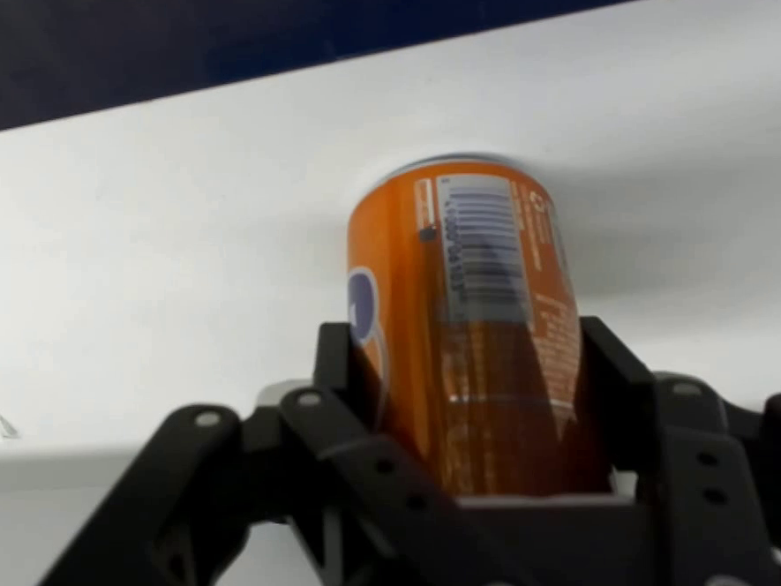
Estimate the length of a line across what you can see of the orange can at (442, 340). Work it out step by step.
True span ≈ 4.9 cm
Edges: (363, 357), (577, 313)
Span in the image = sqrt((577 - 363)^2 + (357 - 313)^2) = 218 px
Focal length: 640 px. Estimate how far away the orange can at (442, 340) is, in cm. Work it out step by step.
Depth = focal length * true span / span in the image = 640 * 4.9 / 218 = 14.4 cm
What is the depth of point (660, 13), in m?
0.126
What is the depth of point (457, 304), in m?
0.139
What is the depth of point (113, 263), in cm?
20.8
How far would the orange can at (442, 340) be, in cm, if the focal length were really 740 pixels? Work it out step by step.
Depth = focal length * true span / span in the image = 740 * 4.9 / 218 = 16.6 cm
